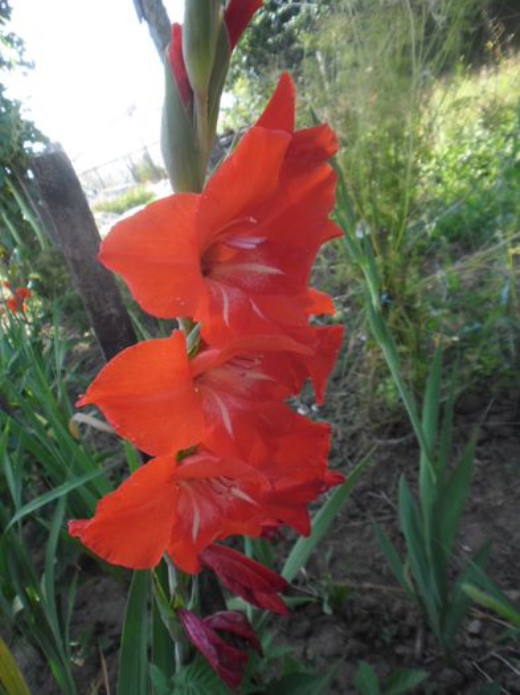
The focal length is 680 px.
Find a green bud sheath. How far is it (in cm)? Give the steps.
Position in the image: (180, 140)
Opposite edges: (167, 56), (189, 191)
Span in the image = sqrt((189 - 167)^2 + (191 - 56)^2) = 137 px
Real span ≈ 5.5 cm
Depth = focal length * real span / span in the image = 680 * 5.5 / 137 = 27.3 cm
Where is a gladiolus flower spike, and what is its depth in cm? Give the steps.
Position in the image: (228, 366)
Opposite edges: (196, 646), (254, 0)
Span in the image = sqrt((254 - 196)^2 + (646 - 0)^2) = 649 px
Real span ≈ 25.9 cm
Depth = focal length * real span / span in the image = 680 * 25.9 / 649 = 27.1 cm
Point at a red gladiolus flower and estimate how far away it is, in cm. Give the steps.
Position in the image: (237, 234)
Opposite edges: (160, 317), (332, 134)
Span in the image = sqrt((332 - 160)^2 + (317 - 134)^2) = 251 px
Real span ≈ 9.7 cm
Depth = focal length * real span / span in the image = 680 * 9.7 / 251 = 26.3 cm
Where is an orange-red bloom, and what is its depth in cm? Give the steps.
Position in the image: (209, 503)
Opposite edges: (82, 540), (326, 466)
Span in the image = sqrt((326 - 82)^2 + (540 - 466)^2) = 255 px
Real span ≈ 10.7 cm
Depth = focal length * real span / span in the image = 680 * 10.7 / 255 = 28.5 cm
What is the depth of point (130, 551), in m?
0.278
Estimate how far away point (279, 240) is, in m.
0.277
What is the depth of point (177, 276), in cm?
24.8
